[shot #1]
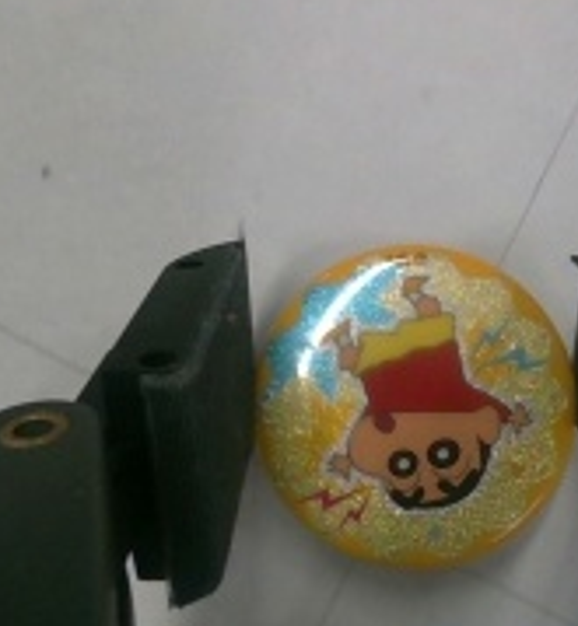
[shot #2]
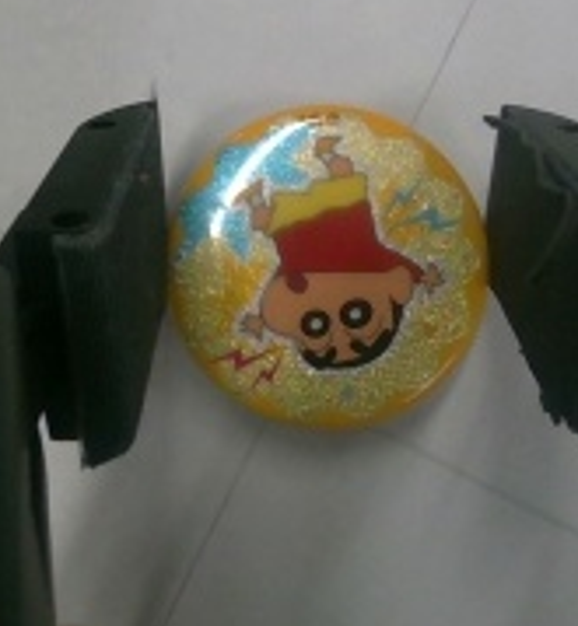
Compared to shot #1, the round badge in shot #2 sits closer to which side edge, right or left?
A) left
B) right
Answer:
A) left
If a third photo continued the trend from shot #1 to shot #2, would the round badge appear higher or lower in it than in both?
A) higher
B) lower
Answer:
A) higher
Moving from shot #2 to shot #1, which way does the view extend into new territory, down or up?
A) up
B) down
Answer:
A) up
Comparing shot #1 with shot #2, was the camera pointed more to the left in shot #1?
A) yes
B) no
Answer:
A) yes
